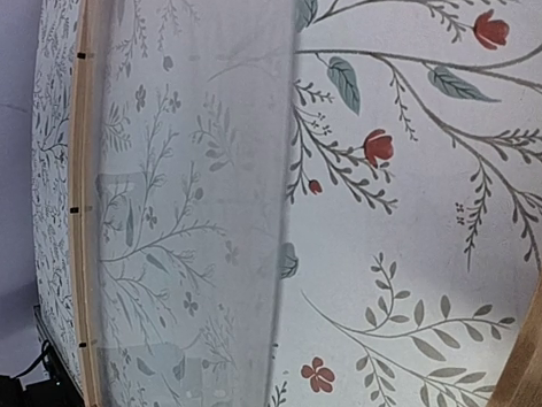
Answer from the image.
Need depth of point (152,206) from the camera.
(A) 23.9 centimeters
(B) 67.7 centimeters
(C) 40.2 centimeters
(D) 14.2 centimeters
(A)

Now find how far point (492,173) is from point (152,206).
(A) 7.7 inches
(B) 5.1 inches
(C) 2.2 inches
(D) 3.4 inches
(A)

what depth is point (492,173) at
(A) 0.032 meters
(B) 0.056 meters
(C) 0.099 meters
(C)

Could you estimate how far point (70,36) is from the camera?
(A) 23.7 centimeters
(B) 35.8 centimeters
(B)

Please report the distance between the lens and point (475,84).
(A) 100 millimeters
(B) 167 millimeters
(A)

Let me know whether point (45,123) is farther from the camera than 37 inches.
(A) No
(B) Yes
(A)

